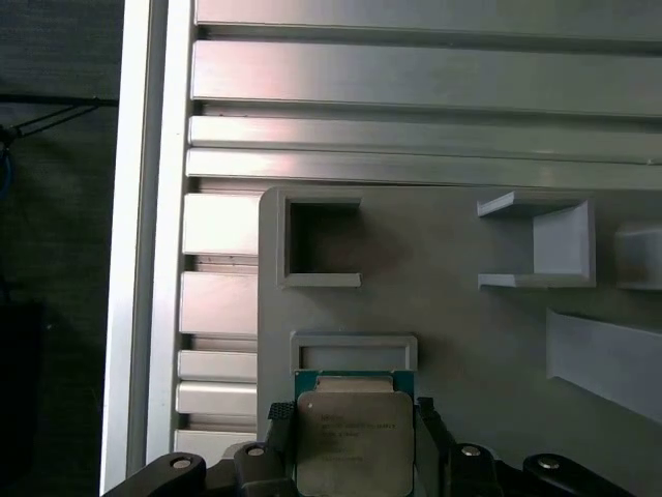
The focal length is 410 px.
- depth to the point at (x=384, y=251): 20 cm.
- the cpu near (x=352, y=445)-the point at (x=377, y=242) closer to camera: The cpu near (x=352, y=445).
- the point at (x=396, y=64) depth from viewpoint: 21 cm.
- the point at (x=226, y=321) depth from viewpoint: 21 cm.
